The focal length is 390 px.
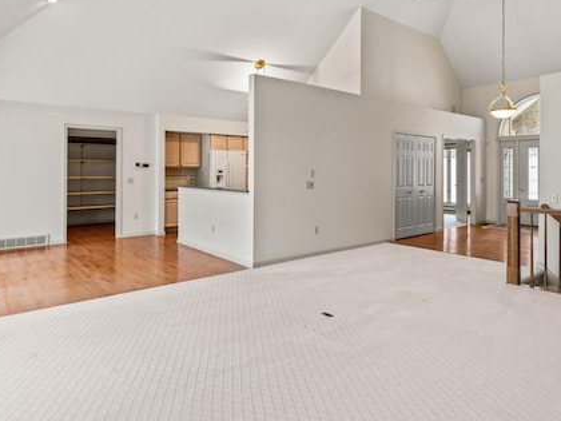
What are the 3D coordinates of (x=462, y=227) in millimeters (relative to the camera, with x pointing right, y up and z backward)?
(3936, -346, -8781)

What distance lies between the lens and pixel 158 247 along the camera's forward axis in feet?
20.9

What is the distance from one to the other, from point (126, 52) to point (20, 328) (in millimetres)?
4143

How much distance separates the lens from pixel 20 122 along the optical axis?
594 cm

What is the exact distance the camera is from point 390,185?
711 centimetres

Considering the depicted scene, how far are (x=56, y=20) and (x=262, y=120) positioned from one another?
2.89 meters

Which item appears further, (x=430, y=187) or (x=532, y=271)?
(x=430, y=187)

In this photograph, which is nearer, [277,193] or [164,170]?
[277,193]

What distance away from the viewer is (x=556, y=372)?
2.64 meters

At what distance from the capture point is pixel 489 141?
942cm

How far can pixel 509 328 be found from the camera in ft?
11.0

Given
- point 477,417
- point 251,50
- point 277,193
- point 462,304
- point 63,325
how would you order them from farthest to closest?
point 251,50 → point 277,193 → point 462,304 → point 63,325 → point 477,417

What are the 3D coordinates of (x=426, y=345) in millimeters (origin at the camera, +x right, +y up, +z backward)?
(1052, -967, -2984)

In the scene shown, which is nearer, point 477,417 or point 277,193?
point 477,417

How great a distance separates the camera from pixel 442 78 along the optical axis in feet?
28.8

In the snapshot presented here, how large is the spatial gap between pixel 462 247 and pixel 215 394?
5.48 m

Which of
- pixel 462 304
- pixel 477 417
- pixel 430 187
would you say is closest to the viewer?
pixel 477 417

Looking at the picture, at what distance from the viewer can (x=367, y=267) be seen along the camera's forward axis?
5.22 metres

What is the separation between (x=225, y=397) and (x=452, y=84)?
909 centimetres

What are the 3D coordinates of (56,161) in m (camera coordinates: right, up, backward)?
(-3.77, 0.84, -6.37)

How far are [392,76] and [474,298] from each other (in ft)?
15.6

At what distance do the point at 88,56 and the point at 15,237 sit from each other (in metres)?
3.08

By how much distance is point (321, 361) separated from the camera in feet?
8.89
